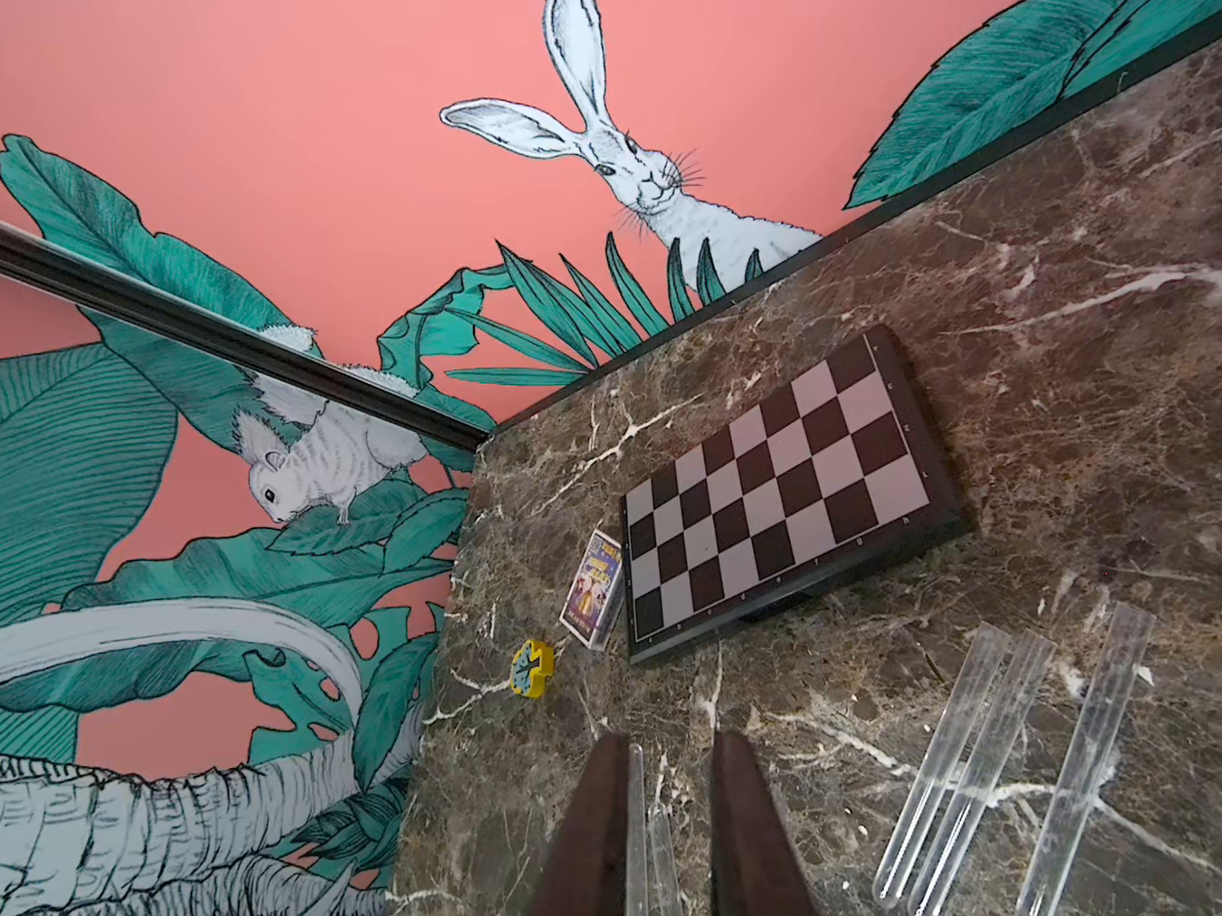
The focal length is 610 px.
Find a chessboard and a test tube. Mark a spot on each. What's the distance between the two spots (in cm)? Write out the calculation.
Chessboard: pixel (816, 489), depth ≈ 41.9 cm
Test tube: pixel (986, 652), depth ≈ 33.4 cm
Gap in the image plane ≈ 10.2 cm
Depth gap = 41.9 − 33.4 = 8.5 cm
Distance = √(gap in the image plane² + depth gap²) = √(10.2² + 8.5²) = 13.3 cm
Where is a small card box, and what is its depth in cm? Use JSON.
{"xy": [593, 595], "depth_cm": 56.9}
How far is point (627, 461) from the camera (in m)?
0.634
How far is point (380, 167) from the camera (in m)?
0.547
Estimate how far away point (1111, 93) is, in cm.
40.2
